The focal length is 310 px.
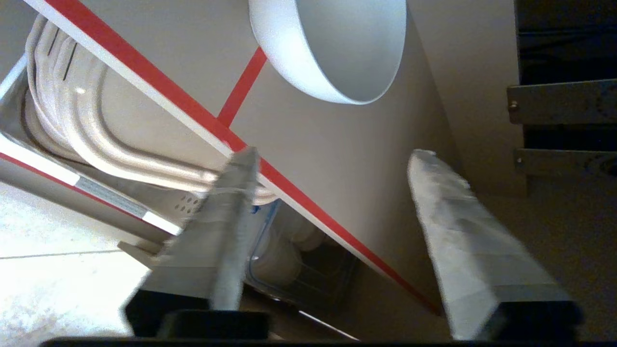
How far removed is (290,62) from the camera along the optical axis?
15.5 centimetres

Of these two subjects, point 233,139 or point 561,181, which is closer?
point 233,139

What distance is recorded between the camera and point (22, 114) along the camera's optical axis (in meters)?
0.281

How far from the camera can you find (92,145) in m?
0.222

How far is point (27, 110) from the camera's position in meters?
0.283

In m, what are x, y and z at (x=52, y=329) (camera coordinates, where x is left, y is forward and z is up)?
(0.446, 0.542, -0.268)

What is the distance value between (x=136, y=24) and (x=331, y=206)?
0.641 feet

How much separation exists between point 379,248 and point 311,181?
0.156 m

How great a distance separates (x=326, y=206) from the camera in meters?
0.272

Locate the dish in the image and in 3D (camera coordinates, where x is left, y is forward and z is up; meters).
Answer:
(338, 48), at (-0.020, 0.201, 0.084)

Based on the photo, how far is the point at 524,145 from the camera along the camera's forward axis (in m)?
0.460

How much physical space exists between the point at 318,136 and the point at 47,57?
194mm

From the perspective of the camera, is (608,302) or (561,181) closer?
(608,302)

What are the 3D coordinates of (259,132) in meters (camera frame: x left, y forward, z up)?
(0.031, 0.205, 0.030)

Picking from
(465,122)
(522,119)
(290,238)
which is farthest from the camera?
(290,238)

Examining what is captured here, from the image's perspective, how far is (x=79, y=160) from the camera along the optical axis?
1.077 ft

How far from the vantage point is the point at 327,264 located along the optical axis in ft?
1.960

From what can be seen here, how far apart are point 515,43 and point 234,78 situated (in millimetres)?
314
